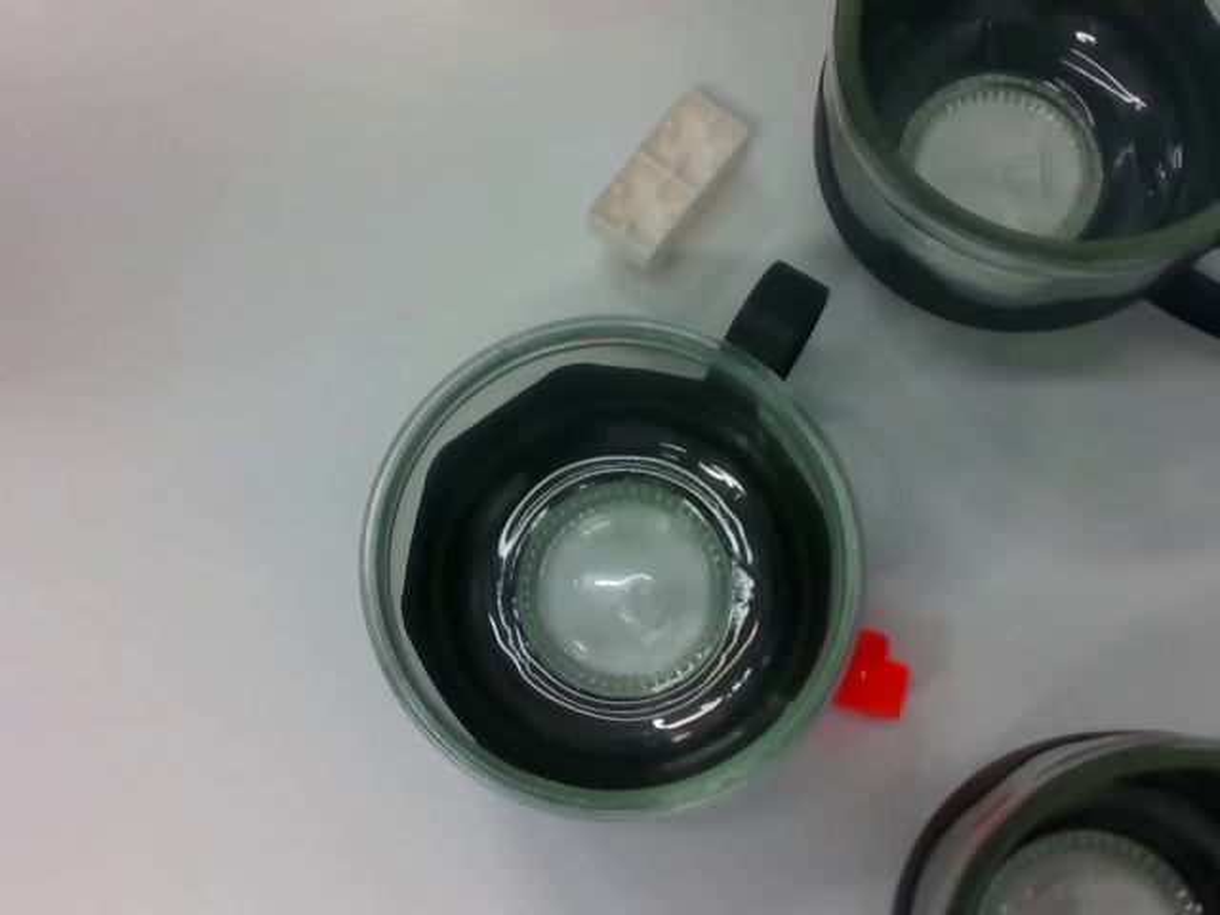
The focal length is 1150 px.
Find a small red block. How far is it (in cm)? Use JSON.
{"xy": [874, 677], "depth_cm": 20.6}
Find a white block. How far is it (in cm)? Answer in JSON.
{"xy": [666, 178], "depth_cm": 22.9}
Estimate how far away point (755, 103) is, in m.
0.237
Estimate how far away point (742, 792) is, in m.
0.212
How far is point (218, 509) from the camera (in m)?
0.225
